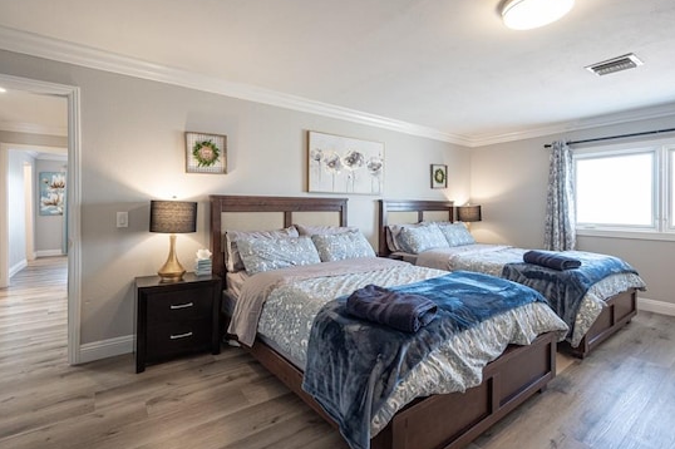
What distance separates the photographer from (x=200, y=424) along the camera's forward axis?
76.1 inches

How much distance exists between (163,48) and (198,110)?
671mm

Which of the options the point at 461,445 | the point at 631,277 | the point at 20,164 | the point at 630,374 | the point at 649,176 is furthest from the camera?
the point at 20,164

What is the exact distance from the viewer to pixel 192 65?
271 centimetres

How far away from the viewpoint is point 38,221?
7137 millimetres

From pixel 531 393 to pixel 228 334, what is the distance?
2.29 metres

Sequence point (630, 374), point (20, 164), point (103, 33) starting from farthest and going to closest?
1. point (20, 164)
2. point (630, 374)
3. point (103, 33)

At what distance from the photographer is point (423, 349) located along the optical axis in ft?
5.09

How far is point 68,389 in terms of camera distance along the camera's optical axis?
220 centimetres

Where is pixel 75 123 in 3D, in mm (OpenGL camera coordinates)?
(-2079, 803, -2411)

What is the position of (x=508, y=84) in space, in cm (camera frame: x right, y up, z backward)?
(167, 139, -325)

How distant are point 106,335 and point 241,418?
4.98ft

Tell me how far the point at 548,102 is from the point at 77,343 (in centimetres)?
522

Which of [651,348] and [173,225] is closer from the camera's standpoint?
[173,225]

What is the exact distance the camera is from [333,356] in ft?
5.39

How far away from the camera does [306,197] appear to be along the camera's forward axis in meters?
3.75

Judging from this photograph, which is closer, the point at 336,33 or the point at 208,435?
the point at 208,435

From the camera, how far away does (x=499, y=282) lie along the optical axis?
7.93ft

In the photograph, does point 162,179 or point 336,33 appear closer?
point 336,33

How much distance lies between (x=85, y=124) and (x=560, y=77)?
13.7 feet

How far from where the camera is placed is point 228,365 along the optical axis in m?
2.61

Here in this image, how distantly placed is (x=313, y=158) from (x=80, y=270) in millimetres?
2456

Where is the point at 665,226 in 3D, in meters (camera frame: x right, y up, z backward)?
(3.89, 0.00, -4.15)
